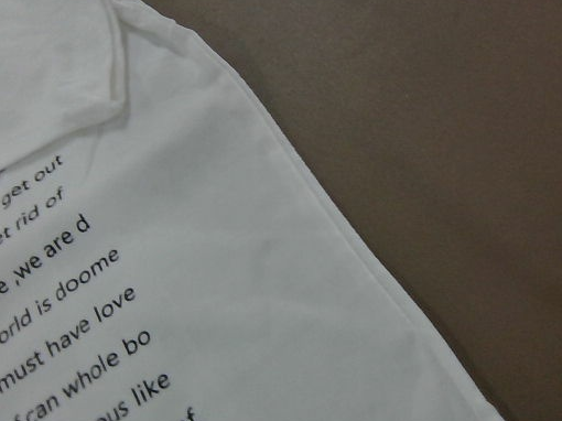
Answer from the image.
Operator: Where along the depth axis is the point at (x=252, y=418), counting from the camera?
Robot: ~0.215 meters
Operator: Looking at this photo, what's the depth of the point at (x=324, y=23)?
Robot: ~0.257 meters
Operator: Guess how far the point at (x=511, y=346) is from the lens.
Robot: ~0.193 meters
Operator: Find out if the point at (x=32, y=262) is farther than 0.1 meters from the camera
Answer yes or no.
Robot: yes
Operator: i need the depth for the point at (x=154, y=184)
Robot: ~0.258 meters
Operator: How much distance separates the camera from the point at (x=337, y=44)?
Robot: ~0.251 meters
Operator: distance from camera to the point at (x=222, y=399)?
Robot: ~0.221 meters
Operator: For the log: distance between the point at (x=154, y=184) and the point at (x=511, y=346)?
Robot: ~0.178 meters
